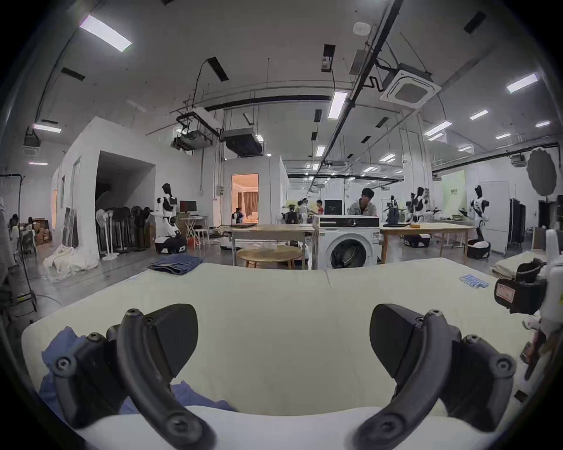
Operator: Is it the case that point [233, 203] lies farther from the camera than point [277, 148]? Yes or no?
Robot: no
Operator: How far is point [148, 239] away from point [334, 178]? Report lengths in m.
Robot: 7.93
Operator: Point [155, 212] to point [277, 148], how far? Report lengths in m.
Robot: 7.02
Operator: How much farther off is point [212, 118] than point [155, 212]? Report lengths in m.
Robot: 0.64
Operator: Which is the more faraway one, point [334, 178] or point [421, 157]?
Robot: point [334, 178]
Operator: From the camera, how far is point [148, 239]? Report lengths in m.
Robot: 3.56
